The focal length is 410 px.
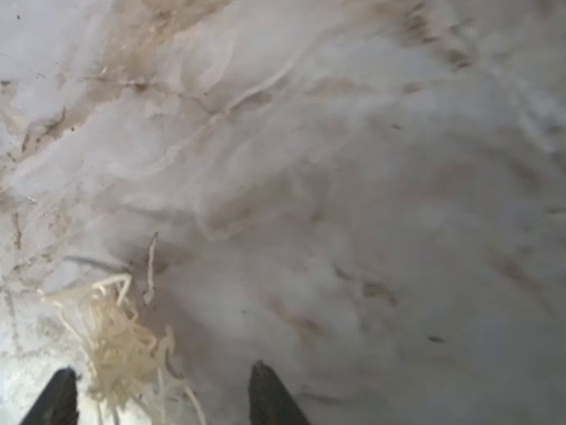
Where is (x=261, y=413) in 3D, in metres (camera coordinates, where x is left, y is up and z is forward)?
(0.006, -0.038, 0.092)

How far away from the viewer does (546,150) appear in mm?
118

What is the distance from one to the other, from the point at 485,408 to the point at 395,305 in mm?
28

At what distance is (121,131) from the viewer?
0.373ft

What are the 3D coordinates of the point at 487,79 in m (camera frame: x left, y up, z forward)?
(-0.048, 0.032, 0.117)

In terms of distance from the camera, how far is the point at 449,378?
0.12 m

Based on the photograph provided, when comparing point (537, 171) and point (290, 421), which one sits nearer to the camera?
point (290, 421)

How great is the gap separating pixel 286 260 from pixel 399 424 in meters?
0.04

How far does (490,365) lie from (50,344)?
0.12m

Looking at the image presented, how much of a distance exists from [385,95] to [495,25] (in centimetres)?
2.9

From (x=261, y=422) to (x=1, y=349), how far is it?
8.4cm

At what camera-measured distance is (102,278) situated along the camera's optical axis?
0.379 ft

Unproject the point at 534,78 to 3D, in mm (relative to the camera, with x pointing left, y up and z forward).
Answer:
(-58, 31, 117)

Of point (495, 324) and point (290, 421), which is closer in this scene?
point (290, 421)

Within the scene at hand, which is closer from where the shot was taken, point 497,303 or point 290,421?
point 290,421

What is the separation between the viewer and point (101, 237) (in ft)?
0.38

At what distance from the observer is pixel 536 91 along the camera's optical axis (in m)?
0.12

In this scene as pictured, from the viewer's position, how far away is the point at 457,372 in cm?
12.0

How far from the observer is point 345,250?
0.387ft

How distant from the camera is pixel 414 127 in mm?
117

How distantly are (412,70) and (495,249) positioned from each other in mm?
45
